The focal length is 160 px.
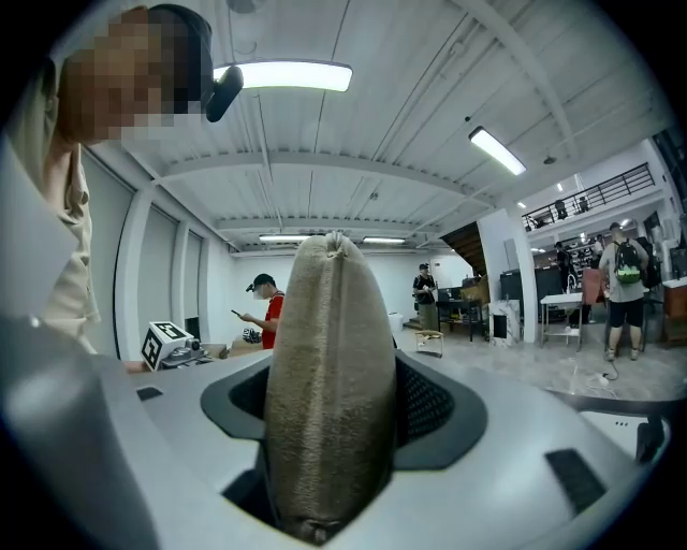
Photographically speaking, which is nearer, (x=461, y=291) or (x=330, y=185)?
(x=330, y=185)

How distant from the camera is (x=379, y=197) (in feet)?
9.186

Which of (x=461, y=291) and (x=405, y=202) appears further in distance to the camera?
(x=461, y=291)

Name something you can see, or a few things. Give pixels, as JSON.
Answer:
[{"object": "glasses case", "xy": [329, 388]}]

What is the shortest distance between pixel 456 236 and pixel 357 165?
3.884 m

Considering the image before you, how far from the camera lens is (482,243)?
309.2 centimetres

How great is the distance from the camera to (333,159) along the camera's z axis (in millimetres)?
1761

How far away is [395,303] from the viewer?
16.777 ft

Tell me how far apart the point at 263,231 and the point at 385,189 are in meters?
2.945

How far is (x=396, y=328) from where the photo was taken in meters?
4.732

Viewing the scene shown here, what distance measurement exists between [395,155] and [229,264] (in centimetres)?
458.2

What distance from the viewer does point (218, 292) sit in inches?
127.16

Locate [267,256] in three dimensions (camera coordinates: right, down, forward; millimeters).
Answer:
(-2324, -467, 4616)

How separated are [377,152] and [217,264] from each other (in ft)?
13.058

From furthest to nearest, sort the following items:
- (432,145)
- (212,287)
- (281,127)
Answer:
(212,287) → (432,145) → (281,127)

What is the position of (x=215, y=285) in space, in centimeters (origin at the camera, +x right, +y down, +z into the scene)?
(-294.9, 30.9, 311.2)

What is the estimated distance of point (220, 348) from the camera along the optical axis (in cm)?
200.8

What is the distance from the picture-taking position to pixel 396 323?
4.753 metres
